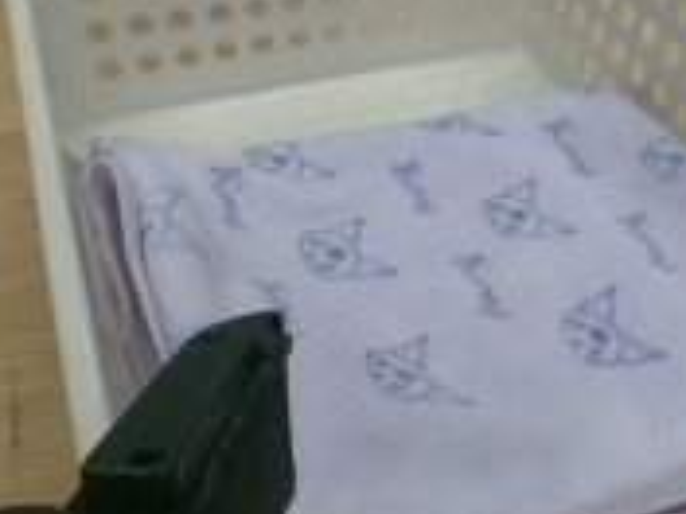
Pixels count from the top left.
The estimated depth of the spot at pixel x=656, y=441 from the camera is 200 millimetres.
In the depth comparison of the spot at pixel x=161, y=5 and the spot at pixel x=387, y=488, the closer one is the spot at pixel x=387, y=488.
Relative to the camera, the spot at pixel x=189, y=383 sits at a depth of 83 millimetres.
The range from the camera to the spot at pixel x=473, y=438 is 198 millimetres.
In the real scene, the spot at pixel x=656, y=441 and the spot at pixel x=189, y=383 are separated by 154 millimetres, point to point.
